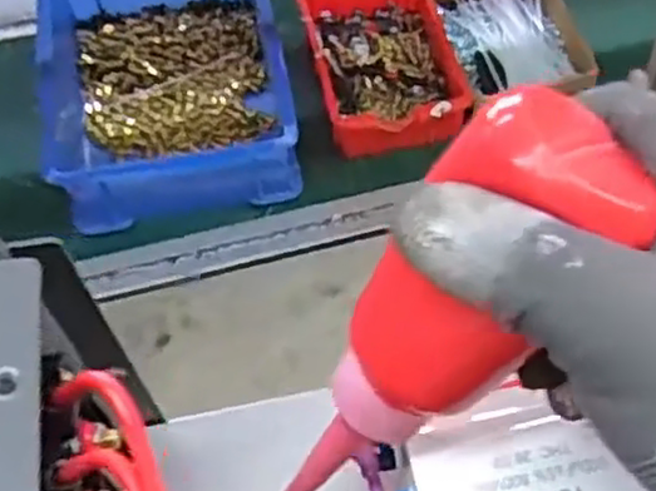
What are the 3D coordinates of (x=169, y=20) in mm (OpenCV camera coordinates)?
(-159, -233, 933)

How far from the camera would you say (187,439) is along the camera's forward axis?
1.122 feet

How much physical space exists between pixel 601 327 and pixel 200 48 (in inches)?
31.21

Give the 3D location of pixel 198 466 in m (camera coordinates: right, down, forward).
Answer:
(-0.049, 0.086, 0.341)

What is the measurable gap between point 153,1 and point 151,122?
0.162 m

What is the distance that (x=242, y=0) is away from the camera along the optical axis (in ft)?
3.105

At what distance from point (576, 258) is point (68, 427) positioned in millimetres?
138

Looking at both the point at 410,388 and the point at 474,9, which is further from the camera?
the point at 474,9

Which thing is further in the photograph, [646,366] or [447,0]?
[447,0]

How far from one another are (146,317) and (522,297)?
2.078 ft

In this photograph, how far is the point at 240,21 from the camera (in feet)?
3.039

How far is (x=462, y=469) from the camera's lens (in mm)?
242

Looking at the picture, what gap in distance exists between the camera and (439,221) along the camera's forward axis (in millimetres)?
183

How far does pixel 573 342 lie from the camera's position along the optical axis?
170mm

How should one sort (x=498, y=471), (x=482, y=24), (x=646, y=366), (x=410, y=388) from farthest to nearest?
(x=482, y=24) > (x=498, y=471) > (x=410, y=388) > (x=646, y=366)

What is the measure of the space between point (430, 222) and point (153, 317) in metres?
0.612

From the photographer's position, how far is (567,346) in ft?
0.562

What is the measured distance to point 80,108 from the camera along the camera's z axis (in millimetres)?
853

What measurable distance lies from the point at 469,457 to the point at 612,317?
0.303 ft

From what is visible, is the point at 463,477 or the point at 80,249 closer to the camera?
the point at 463,477

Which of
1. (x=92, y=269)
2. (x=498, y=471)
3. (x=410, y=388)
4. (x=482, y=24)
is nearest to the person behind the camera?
(x=410, y=388)

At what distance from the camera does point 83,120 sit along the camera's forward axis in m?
0.847

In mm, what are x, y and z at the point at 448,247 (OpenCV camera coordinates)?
(26, 0, 180)
